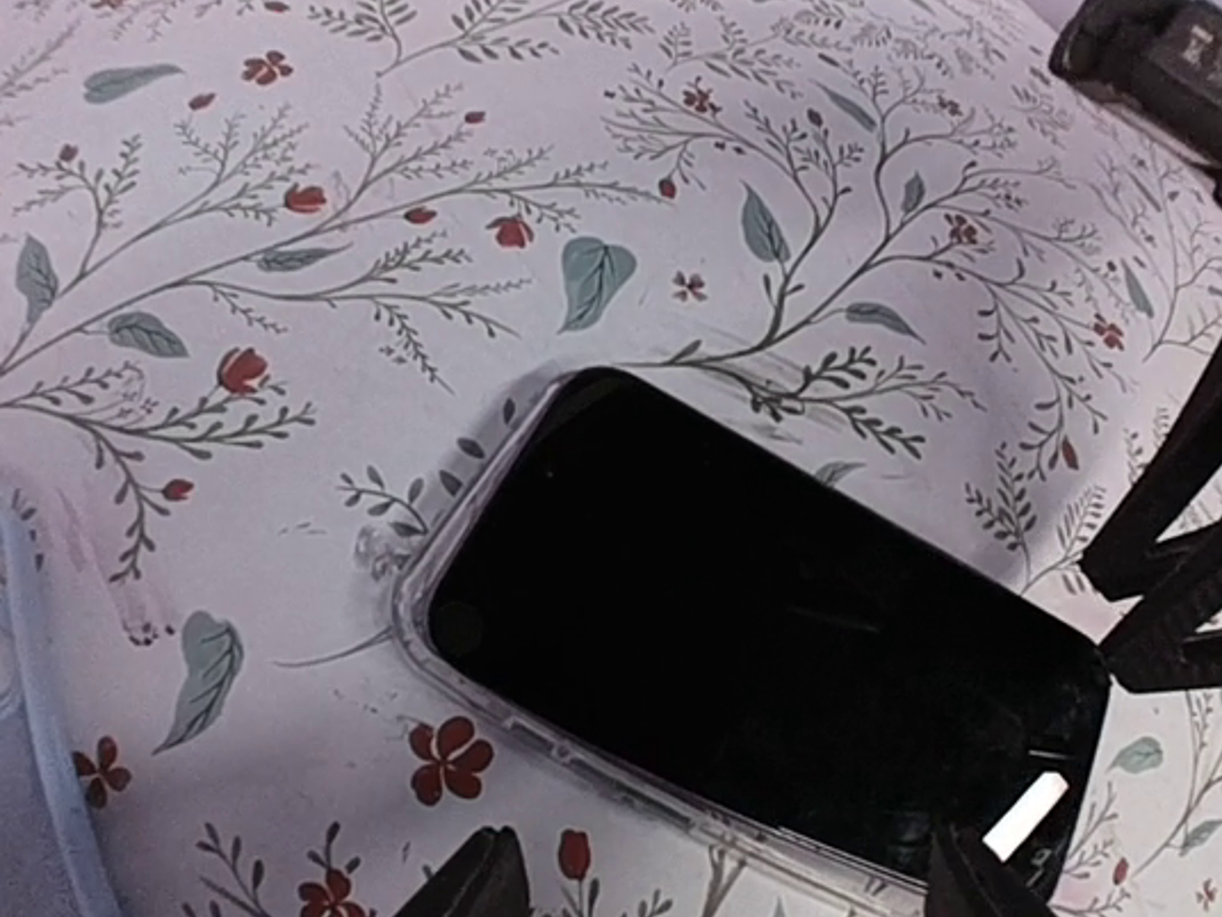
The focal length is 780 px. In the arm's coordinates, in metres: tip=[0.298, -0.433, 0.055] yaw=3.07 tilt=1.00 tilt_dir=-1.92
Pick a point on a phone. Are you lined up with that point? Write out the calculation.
Phone: pixel (662, 589)
Spot straight below the gripper: (623, 867)
Offset right in the picture ~ 0.001 m
Offset up in the picture ~ 0.052 m
Picture right, in the arm's axes = (cos(yaw), sin(yaw)) = (cos(3.07), sin(3.07)) = (-0.997, 0.072)
Picture up, in the arm's axes = (-sin(yaw), cos(yaw)) = (-0.072, -0.997)
Move = offset right * picture right + offset up * picture up = 0.001 * (-0.997, 0.072) + 0.052 * (-0.072, -0.997) = (-0.005, -0.052) m
Goal = tip + move = (0.298, -0.433) + (-0.005, -0.052) = (0.293, -0.485) m
Distance to move = sqrt((-0.005)**2 + (-0.052)**2) = 0.052 m
Lined up (within 0.02 m)? 0.052 >= 0.02, so no
